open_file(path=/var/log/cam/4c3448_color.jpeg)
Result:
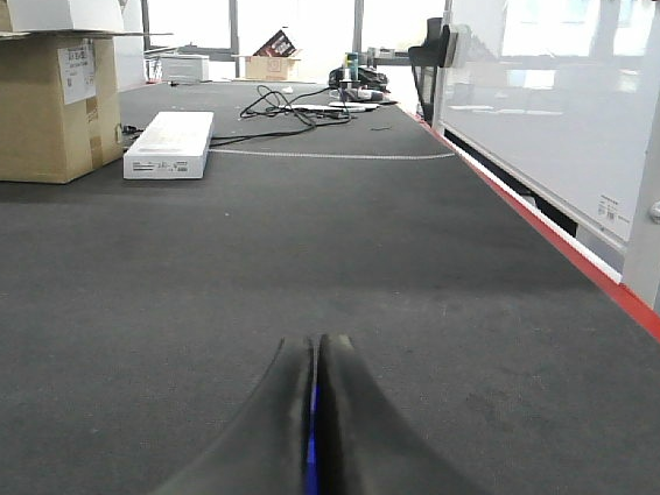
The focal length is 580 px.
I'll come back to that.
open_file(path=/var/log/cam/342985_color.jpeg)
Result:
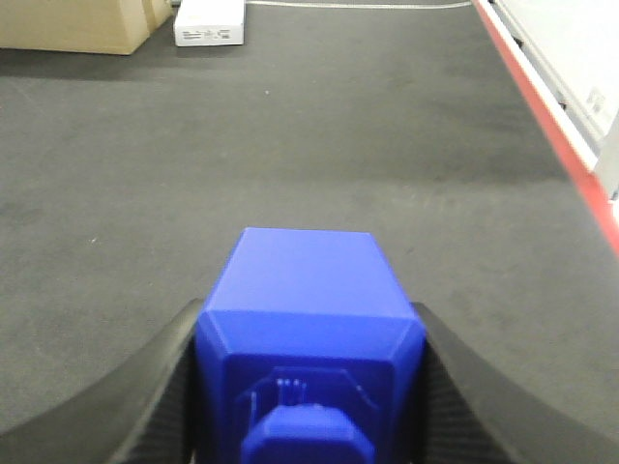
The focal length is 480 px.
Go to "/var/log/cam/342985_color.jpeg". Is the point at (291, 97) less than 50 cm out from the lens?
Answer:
no
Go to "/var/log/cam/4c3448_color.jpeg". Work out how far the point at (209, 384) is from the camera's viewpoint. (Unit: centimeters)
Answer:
44.8
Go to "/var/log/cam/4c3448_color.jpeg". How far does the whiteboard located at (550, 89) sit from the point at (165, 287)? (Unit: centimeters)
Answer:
67.2
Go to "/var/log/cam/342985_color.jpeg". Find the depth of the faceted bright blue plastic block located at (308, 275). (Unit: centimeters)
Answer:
11.6
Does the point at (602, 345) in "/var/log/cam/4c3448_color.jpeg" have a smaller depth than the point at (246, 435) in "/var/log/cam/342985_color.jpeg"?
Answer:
no
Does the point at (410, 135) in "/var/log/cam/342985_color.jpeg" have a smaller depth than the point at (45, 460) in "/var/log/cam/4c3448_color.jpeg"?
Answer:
no
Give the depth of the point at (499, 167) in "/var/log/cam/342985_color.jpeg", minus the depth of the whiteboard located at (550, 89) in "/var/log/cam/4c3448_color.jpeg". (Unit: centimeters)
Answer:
-24.0
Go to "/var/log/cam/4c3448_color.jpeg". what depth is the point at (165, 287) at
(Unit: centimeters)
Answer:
61.3
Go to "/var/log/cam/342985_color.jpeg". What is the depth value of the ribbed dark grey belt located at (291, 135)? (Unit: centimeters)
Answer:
74.7
